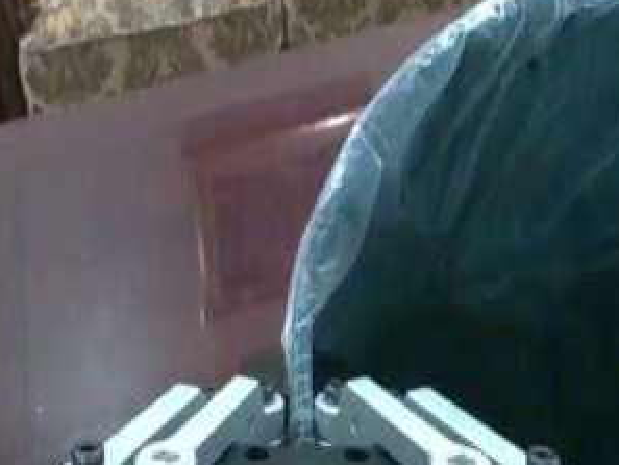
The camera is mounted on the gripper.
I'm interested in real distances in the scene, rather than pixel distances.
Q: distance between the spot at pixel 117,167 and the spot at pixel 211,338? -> 10.9in
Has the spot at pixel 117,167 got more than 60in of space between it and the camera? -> nope
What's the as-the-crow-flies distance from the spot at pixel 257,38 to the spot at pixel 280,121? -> 21.6in
